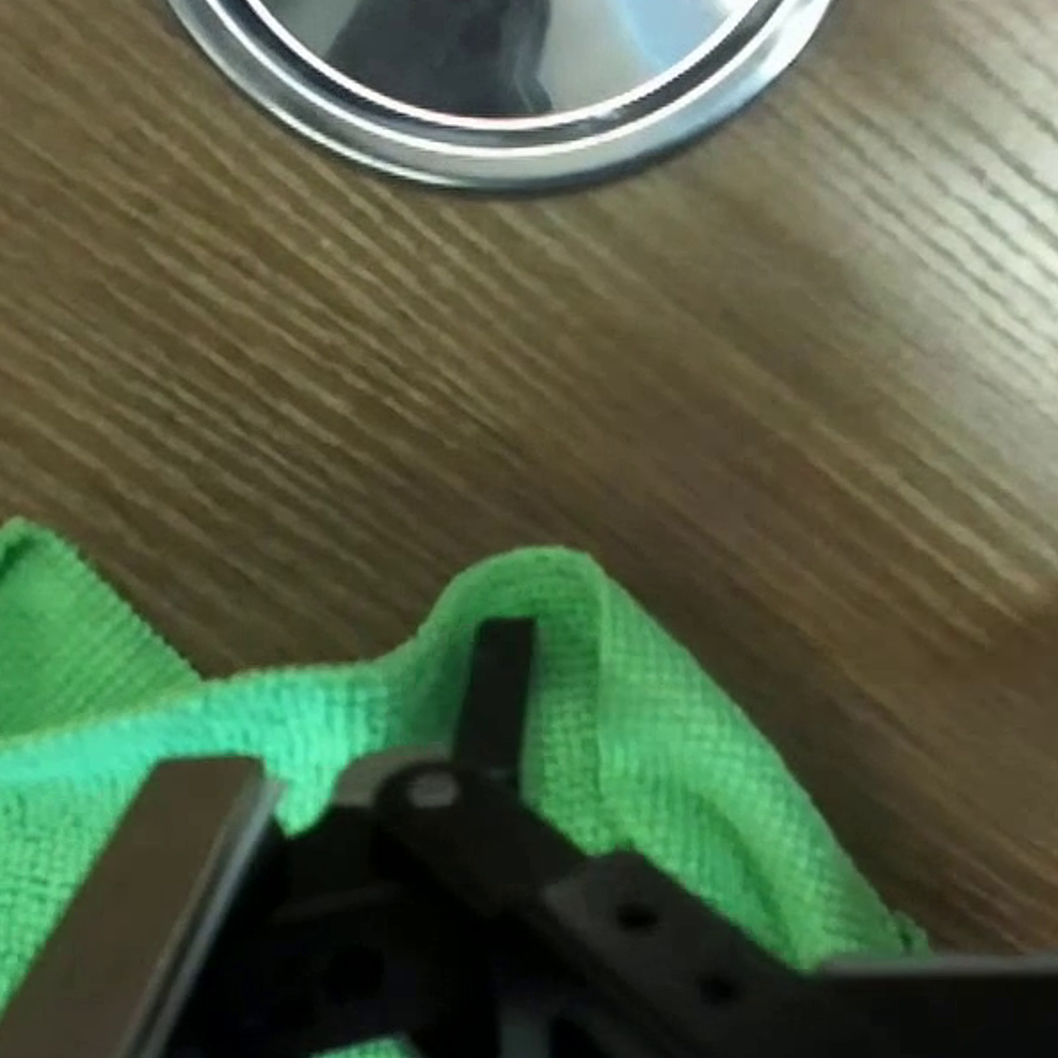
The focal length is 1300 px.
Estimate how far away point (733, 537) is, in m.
0.193
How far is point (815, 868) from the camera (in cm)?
17.9
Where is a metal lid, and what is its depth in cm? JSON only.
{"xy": [496, 36], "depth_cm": 18.4}
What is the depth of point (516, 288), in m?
0.190
